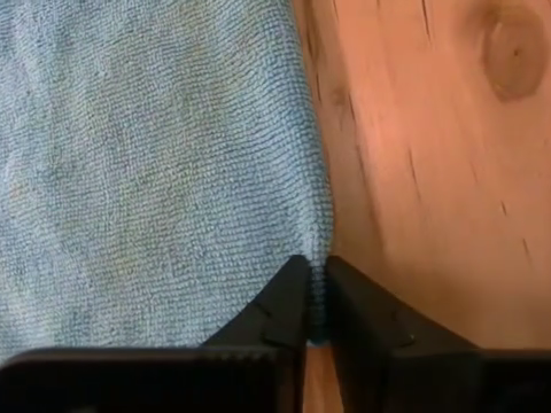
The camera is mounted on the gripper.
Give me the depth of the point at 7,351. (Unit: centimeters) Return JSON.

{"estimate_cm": 13.4}

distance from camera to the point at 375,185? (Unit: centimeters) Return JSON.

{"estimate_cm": 10.5}

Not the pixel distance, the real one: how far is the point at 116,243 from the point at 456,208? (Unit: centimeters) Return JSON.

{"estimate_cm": 10.6}

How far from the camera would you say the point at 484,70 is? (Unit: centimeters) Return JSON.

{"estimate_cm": 10.0}

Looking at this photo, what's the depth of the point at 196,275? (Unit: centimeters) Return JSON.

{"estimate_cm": 11.6}

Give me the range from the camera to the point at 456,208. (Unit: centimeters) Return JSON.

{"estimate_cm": 9.8}

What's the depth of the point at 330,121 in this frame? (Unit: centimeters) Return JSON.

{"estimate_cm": 11.1}

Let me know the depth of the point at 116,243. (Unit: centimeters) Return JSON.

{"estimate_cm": 12.5}

